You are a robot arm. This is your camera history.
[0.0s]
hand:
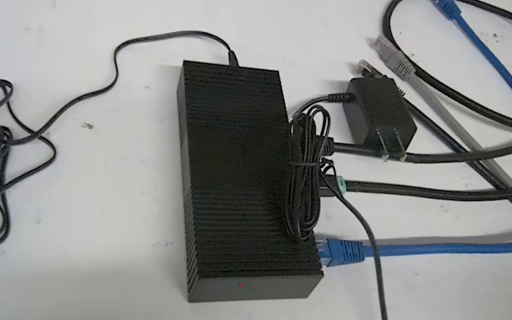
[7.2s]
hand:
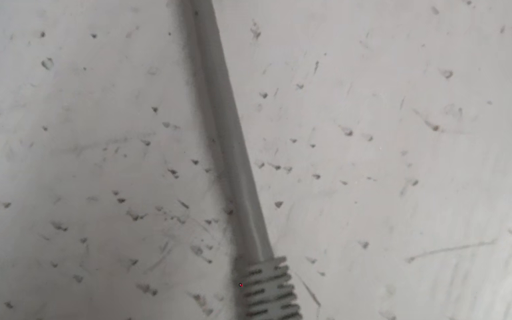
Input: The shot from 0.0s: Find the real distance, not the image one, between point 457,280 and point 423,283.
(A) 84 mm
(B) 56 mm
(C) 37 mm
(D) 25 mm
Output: D
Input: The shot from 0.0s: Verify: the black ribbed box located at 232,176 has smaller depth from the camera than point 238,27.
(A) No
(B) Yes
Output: B
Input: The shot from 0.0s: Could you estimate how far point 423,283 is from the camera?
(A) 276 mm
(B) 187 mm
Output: A
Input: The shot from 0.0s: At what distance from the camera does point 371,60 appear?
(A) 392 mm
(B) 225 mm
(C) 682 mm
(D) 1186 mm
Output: A
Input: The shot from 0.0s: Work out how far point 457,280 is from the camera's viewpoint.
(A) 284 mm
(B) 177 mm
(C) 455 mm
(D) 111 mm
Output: A
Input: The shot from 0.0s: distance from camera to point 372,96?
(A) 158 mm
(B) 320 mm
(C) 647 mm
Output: B
